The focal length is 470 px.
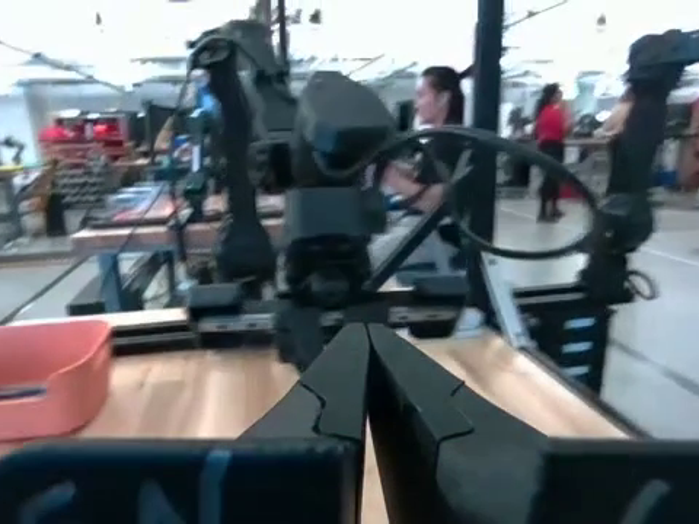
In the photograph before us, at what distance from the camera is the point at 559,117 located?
15.075 ft

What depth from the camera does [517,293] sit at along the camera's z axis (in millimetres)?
804

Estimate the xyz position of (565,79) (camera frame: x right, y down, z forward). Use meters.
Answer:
(2.088, -1.768, 4.646)

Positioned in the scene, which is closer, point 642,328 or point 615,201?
point 615,201

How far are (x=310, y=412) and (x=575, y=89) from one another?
538.5cm

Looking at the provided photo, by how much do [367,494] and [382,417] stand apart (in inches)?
13.77

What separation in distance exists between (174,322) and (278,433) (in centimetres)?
71.9

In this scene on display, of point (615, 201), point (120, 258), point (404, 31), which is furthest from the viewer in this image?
point (404, 31)

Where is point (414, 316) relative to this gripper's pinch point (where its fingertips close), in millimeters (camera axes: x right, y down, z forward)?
(38, 17, 208)

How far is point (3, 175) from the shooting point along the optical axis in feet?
15.03

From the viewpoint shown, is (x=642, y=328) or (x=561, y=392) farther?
(x=642, y=328)

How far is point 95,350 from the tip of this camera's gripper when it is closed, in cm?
48.1

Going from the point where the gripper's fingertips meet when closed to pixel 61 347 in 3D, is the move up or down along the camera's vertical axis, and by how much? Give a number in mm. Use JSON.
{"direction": "down", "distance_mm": 85}

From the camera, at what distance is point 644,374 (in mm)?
2302

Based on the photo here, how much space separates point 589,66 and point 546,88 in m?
0.45

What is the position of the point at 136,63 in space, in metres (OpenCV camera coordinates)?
(-2.089, -1.944, 4.516)

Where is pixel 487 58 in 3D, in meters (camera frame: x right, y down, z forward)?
(0.186, -0.276, 0.650)

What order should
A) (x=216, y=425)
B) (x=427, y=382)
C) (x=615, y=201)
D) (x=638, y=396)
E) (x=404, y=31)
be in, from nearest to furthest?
1. (x=427, y=382)
2. (x=216, y=425)
3. (x=615, y=201)
4. (x=638, y=396)
5. (x=404, y=31)

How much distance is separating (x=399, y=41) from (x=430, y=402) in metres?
4.76

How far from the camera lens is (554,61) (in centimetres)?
460.3

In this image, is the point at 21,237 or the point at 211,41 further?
the point at 21,237

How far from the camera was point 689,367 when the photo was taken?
7.696 ft

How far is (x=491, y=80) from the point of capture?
65.7 centimetres

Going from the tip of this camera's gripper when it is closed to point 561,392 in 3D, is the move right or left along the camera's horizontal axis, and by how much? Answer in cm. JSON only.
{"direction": "right", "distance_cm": 23.6}

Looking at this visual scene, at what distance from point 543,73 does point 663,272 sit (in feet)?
7.15

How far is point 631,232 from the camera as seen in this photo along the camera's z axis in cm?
76.1

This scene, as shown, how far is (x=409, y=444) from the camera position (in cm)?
7.1
